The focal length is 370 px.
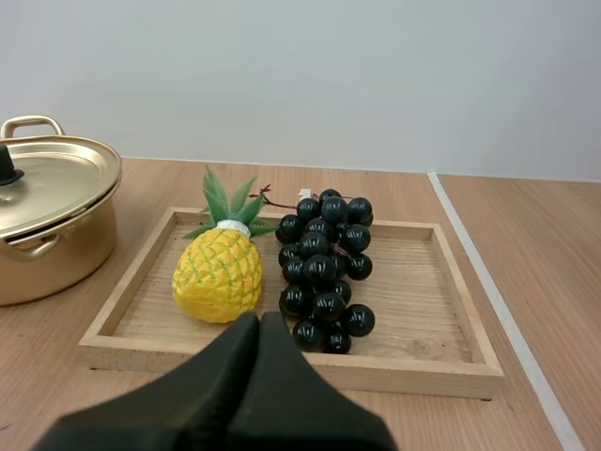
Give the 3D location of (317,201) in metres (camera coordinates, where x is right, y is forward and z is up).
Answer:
(0.011, 0.313, 0.023)

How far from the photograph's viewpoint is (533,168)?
468 millimetres

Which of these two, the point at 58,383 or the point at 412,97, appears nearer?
the point at 58,383

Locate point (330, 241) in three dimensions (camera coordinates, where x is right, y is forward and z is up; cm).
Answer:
(1.9, 27.5, -1.0)

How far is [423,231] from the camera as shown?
0.34 m

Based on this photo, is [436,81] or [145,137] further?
[145,137]

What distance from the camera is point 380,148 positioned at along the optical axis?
0.46m

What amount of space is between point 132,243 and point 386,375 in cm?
25.6

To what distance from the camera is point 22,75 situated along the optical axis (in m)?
0.43

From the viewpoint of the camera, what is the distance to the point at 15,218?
23.9 cm

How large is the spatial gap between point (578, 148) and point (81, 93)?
0.62 metres

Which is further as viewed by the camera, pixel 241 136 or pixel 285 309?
pixel 241 136

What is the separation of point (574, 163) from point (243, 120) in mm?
425

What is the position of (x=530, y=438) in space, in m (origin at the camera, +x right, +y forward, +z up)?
(0.131, 0.209, -0.122)

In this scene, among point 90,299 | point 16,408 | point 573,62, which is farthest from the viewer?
point 573,62

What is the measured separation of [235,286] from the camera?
0.750 feet

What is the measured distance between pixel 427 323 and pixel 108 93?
438mm

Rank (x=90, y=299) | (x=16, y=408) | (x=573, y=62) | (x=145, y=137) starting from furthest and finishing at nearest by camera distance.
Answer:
(x=145, y=137), (x=573, y=62), (x=90, y=299), (x=16, y=408)

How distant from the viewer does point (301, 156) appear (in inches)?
18.69

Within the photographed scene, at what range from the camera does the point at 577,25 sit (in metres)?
0.38

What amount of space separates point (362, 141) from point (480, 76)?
149 mm

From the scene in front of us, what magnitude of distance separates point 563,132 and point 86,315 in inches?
21.30

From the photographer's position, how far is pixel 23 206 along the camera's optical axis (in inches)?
9.80
